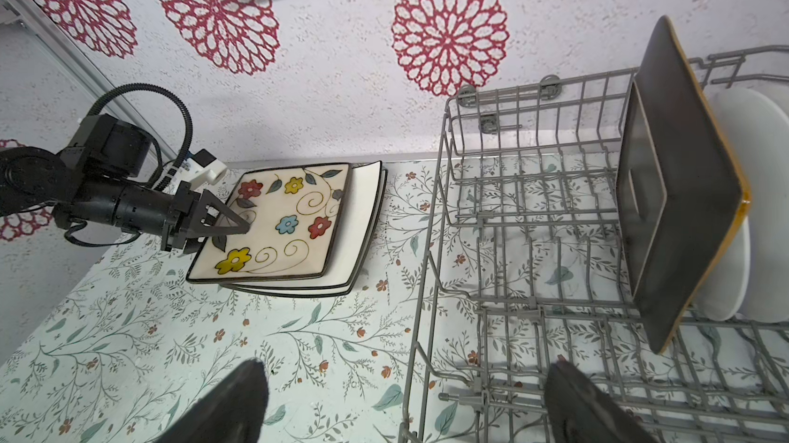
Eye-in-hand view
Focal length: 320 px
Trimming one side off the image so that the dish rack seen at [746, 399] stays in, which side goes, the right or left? Left.
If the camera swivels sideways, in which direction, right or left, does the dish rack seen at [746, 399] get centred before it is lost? Right.
